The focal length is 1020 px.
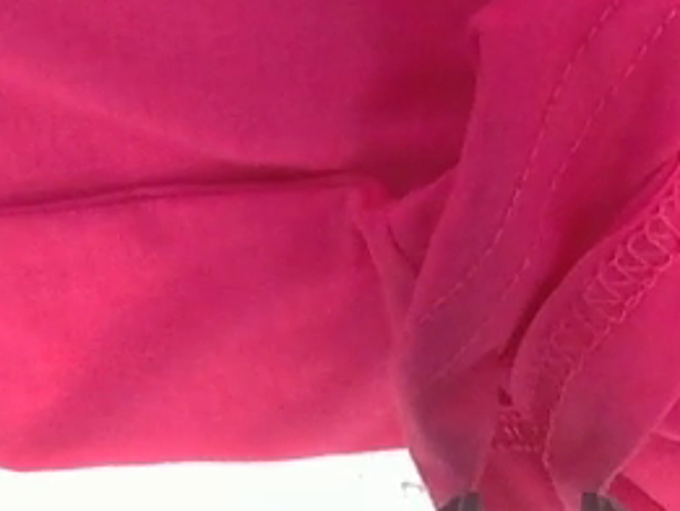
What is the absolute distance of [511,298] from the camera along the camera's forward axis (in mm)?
137

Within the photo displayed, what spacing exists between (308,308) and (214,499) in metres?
0.051

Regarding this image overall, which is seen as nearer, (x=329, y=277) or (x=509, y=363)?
(x=509, y=363)

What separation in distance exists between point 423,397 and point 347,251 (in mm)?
40

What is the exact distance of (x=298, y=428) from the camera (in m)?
0.190

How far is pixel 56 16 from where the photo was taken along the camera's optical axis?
177 mm

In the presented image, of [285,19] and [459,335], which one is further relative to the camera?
[285,19]

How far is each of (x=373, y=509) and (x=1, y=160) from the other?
0.092 meters

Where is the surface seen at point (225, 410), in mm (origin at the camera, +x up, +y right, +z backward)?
(-28, -20, -190)

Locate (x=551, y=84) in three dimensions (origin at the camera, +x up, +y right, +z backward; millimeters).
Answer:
(22, 27, -130)

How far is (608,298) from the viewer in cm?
13.5

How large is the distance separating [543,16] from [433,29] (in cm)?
4.1

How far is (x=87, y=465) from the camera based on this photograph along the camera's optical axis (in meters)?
0.200

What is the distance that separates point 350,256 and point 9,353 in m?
0.065

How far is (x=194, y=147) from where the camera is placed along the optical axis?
0.181 metres

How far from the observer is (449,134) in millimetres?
172

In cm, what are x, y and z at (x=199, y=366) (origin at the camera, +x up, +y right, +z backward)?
(-2.0, -2.5, -18.9)

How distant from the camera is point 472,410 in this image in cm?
14.3

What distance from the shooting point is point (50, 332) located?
7.57 inches

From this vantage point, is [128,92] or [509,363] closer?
[509,363]
